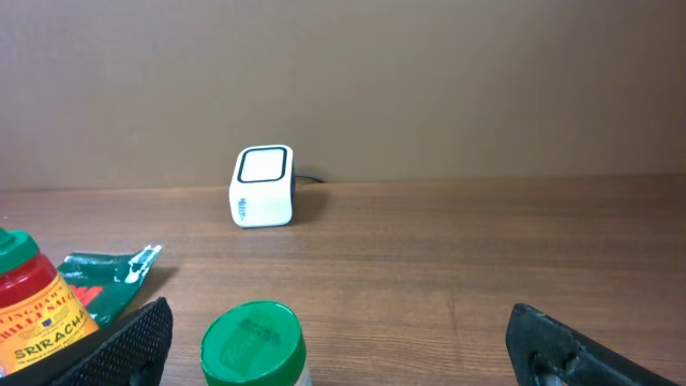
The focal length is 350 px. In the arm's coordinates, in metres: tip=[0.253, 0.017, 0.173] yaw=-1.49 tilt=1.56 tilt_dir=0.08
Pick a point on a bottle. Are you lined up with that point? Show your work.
Bottle: at (46, 321)
Where the gripper would land if it went straight down: below the picture
Gap right in the picture ≈ -0.199 m
Gap up in the picture ≈ 0.095 m
Picture right, in the arm's axes = (cos(yaw), sin(yaw)) = (cos(-1.49), sin(-1.49)) = (0.081, -0.997)
Picture up, in the arm's axes = (-sin(yaw), cos(yaw)) = (0.997, 0.081)
Move = gap right · picture right + gap up · picture up = -0.199 · (0.081, -0.997) + 0.095 · (0.997, 0.081) = (0.079, 0.206) m
Goal = tip + move = (0.253, 0.017) + (0.079, 0.206) = (0.332, 0.223) m
Distance to move = √(0.079² + 0.206²) = 0.221 m
Lined up (within 0.02 m)? 0.221 ≥ 0.02, so no
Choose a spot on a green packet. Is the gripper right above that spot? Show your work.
Green packet: at (103, 277)
Where the gripper would land if it went straight down: below the picture
Gap right in the picture ≈ -0.287 m
Gap up in the picture ≈ 0.245 m
Picture right, in the arm's axes = (cos(yaw), sin(yaw)) = (cos(-1.49), sin(-1.49)) = (0.081, -0.997)
Picture up, in the arm's axes = (-sin(yaw), cos(yaw)) = (0.997, 0.081)
Move = gap right · picture right + gap up · picture up = -0.287 · (0.081, -0.997) + 0.245 · (0.997, 0.081) = (0.221, 0.306) m
Goal = tip + move = (0.253, 0.017) + (0.221, 0.306) = (0.474, 0.323) m
Distance to move = √(0.221² + 0.306²) = 0.377 m
Lined up (within 0.02 m)? 0.377 ≥ 0.02, so no
